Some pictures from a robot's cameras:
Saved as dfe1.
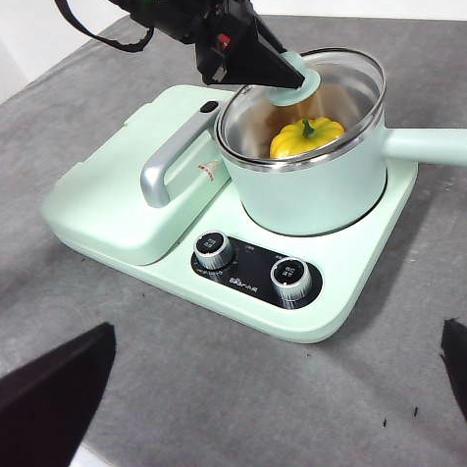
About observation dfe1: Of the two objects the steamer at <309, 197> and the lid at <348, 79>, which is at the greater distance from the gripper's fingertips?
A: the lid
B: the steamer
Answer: A: the lid
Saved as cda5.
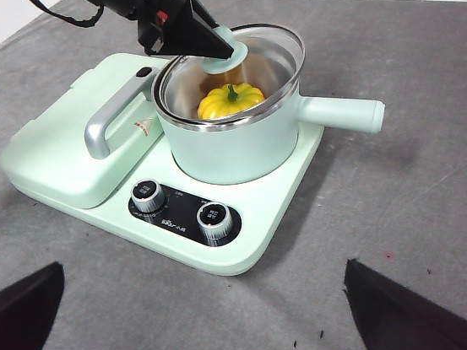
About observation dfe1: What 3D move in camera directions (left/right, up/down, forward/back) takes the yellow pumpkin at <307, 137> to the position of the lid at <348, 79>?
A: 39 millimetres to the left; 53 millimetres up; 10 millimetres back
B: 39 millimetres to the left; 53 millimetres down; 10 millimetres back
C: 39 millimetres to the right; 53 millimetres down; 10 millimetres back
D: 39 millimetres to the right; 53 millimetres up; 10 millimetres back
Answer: D: 39 millimetres to the right; 53 millimetres up; 10 millimetres back
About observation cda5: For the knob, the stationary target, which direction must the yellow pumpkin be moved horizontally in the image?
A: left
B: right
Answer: A: left
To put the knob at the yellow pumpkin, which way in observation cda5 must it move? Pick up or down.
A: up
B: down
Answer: A: up
